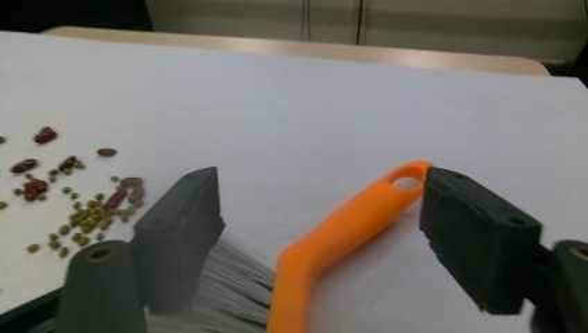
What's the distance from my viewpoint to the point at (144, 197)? Around 0.198 m.
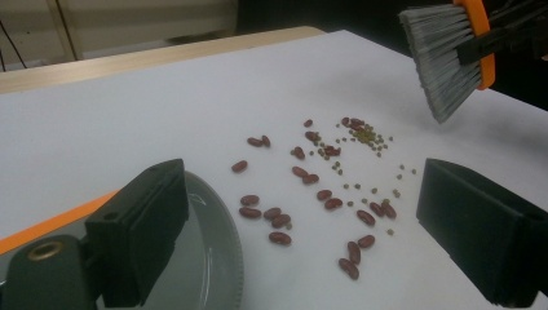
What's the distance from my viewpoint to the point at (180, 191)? Around 0.088 m.
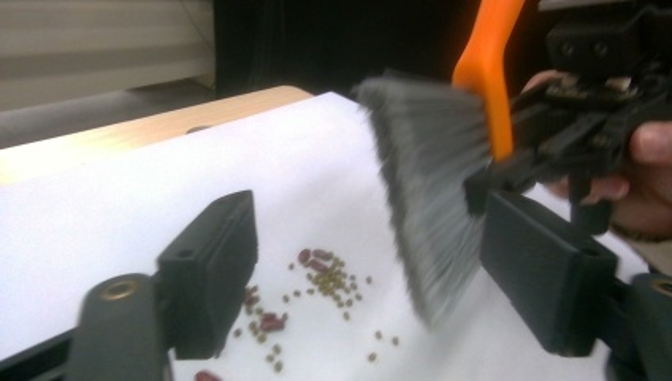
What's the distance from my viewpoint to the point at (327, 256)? Around 0.292 m.
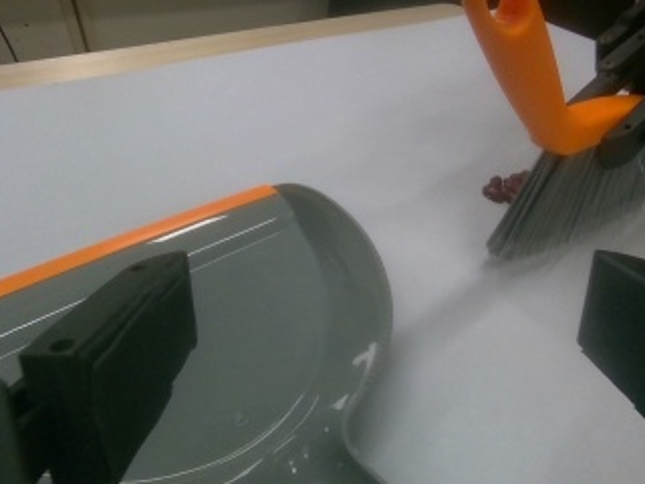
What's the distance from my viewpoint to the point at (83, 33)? Around 1.276 m.
